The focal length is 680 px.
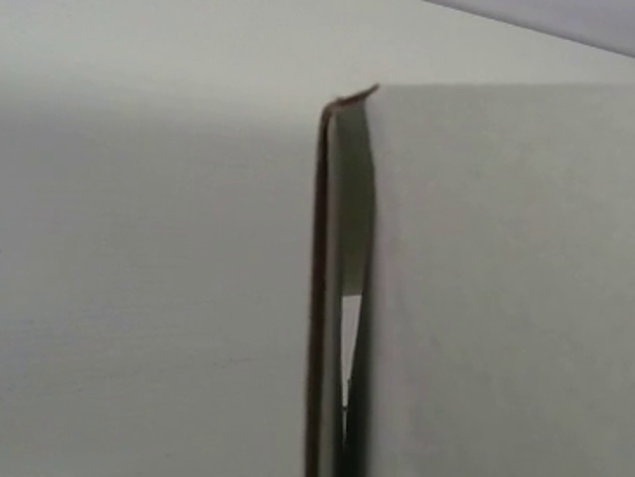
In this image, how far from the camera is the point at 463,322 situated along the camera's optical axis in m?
0.062

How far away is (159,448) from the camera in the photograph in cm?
23.1

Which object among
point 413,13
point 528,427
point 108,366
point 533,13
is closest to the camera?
point 528,427

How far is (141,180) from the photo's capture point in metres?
0.299

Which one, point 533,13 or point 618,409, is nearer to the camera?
point 618,409

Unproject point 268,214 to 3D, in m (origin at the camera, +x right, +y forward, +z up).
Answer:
(-0.022, 0.321, 0.010)

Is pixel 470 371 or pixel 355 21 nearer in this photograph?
pixel 470 371

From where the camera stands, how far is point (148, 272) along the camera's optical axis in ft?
0.895

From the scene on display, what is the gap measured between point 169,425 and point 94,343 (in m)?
0.040

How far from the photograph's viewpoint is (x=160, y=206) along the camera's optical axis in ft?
0.969

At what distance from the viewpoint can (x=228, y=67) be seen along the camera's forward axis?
14.69 inches

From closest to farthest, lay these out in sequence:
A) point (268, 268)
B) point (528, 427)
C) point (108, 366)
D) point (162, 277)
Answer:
point (528, 427)
point (108, 366)
point (162, 277)
point (268, 268)

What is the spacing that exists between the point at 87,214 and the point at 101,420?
0.285ft

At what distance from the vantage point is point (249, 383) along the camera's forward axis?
0.262 metres

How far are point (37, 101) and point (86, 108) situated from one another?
2.0 cm

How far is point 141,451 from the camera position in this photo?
0.746 ft

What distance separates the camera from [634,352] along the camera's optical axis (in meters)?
0.059

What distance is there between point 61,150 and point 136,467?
0.138 meters

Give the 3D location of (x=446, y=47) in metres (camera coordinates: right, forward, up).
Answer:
(0.094, 0.499, 0.137)

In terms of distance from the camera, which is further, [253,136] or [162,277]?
[253,136]

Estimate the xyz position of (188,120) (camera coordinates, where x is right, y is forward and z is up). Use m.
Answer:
(-0.061, 0.335, 0.055)

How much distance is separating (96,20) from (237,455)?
8.97 inches

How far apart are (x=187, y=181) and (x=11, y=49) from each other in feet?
0.312
